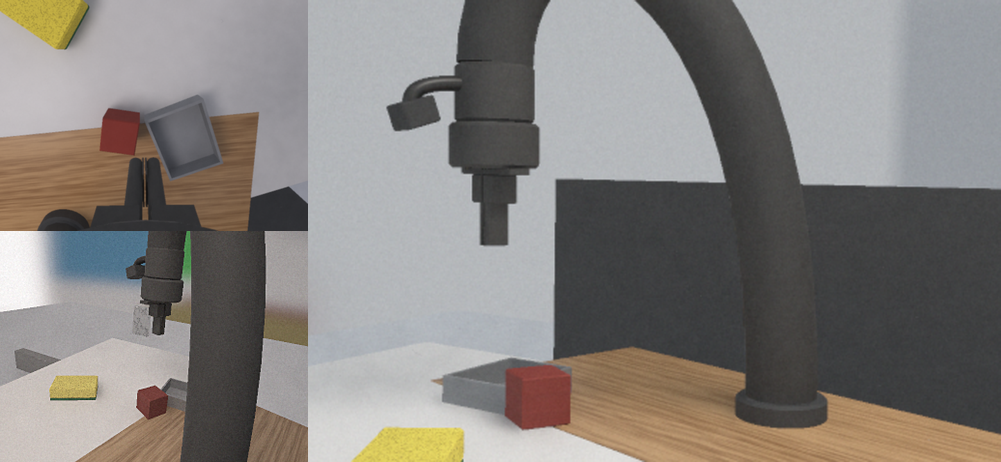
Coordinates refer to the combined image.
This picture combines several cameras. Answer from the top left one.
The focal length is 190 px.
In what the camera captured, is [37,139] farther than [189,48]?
Yes

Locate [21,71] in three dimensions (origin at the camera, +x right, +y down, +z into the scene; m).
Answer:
(-0.186, -0.062, 0.252)

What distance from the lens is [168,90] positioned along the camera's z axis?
275 millimetres

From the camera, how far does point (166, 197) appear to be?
335mm

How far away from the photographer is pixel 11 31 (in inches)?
9.27

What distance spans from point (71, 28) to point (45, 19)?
0.028 meters

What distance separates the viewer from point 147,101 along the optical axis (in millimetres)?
278

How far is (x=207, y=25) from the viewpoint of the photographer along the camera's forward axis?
0.826 ft

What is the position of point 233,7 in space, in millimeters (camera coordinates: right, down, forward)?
(101, -138, 247)

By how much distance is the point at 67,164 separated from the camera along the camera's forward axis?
302 millimetres

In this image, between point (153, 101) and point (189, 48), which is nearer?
point (189, 48)

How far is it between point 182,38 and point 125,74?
0.091 metres

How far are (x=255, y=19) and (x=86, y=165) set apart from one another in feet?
1.064

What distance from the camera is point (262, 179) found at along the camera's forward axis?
1.105 ft

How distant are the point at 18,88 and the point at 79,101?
8.8 centimetres

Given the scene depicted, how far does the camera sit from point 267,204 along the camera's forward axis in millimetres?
651
